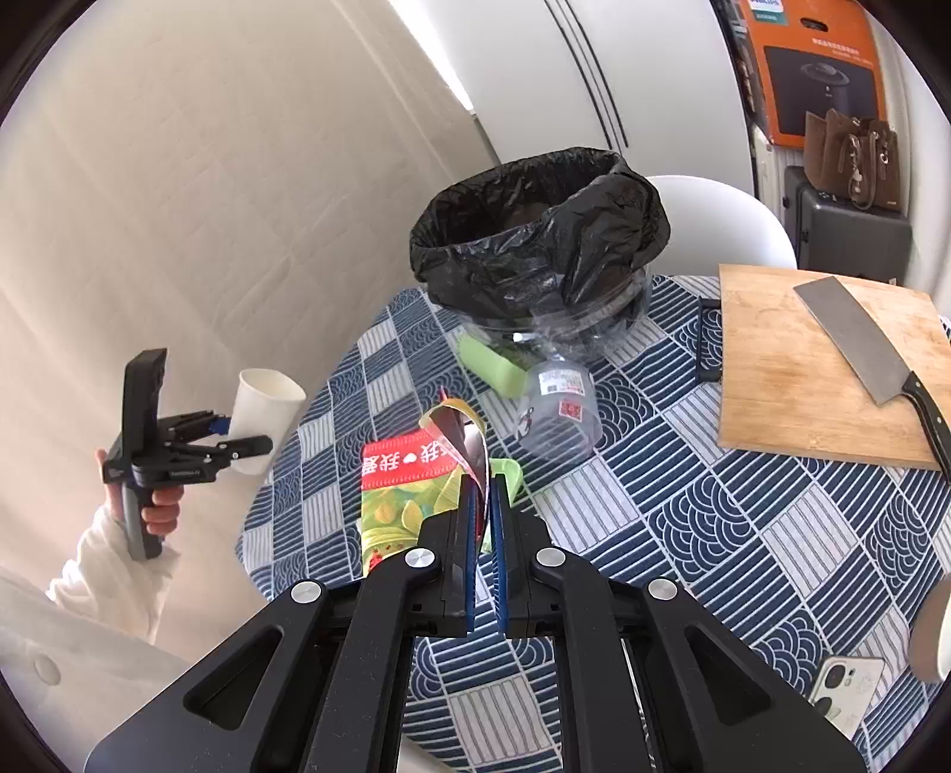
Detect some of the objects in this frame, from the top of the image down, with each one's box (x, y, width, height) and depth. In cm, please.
- trash bin with black bag: [410, 147, 260, 220]; 26.2 cm
- white chair: [648, 175, 148, 101]; 41.8 cm
- green sponge: [458, 334, 68, 65]; 37.2 cm
- clear plastic cup: [517, 359, 86, 100]; 29.1 cm
- red green food package: [361, 429, 100, 145]; 16.8 cm

